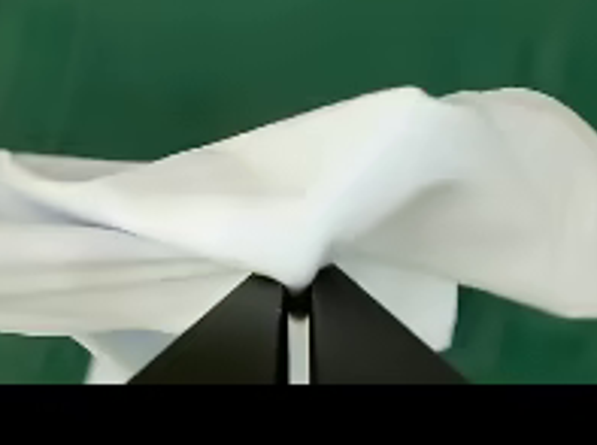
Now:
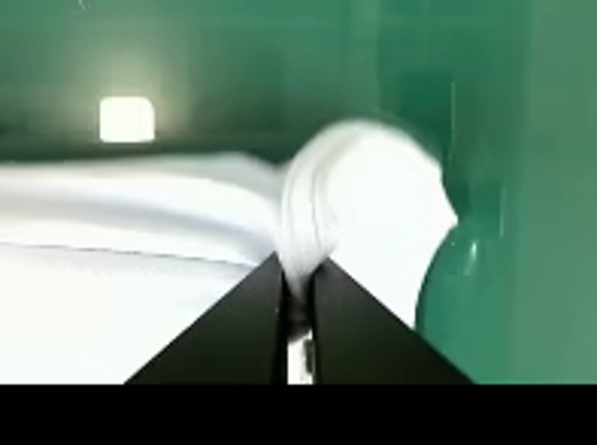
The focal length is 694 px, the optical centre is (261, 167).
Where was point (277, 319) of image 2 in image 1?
on the gripper
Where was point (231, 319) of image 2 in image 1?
on the gripper
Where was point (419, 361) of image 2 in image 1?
on the gripper
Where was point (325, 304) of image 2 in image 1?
on the gripper
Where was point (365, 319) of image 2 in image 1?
on the gripper
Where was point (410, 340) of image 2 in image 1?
on the gripper
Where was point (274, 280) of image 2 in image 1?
on the gripper
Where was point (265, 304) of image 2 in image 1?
on the gripper
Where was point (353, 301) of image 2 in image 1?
on the gripper
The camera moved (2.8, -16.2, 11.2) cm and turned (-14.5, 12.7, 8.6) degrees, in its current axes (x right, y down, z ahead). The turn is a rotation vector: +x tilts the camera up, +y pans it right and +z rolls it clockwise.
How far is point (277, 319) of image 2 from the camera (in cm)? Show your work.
Same point in image 1: it moves with the camera, so can't triangulate
Depth by eye ≈ 12.6 cm
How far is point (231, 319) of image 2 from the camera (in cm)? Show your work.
Same point in image 1: it moves with the camera, so can't triangulate
Depth by eye ≈ 12.6 cm
